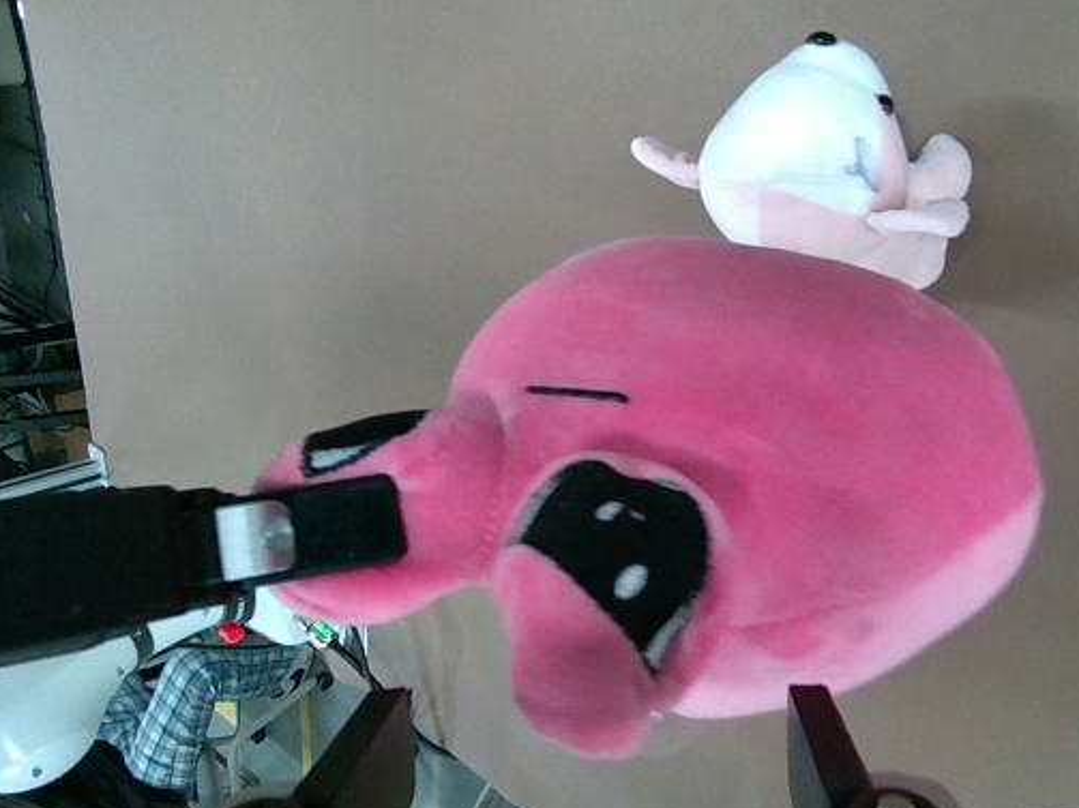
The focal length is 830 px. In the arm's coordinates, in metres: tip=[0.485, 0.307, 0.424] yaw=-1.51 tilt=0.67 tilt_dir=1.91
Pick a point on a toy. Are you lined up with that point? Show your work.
Toy: pixel (803, 172)
Spot straight below the gripper: (598, 714)
Gap right in the picture ≈ -0.091 m, ignoring height (the point only appears right of the landing spot because of the viewpoint)
Gap up in the picture ≈ 0.101 m
Picture right, in the arm's axes = (cos(yaw), sin(yaw)) = (cos(-1.51), sin(-1.51)) = (0.061, -0.998)
Picture up, in the arm's axes = (-sin(yaw), cos(yaw)) = (0.998, 0.061)
Move = gap right * picture right + gap up * picture up = -0.091 * (0.061, -0.998) + 0.101 * (0.998, 0.061) = (0.095, 0.097) m
Target = tip + move = (0.485, 0.307) + (0.095, 0.097) = (0.580, 0.404) m
Length of the move = sqrt(0.095^2 + 0.097^2) = 0.136 m
Lined up (within 0.02 m)? 0.136 >= 0.02, so no
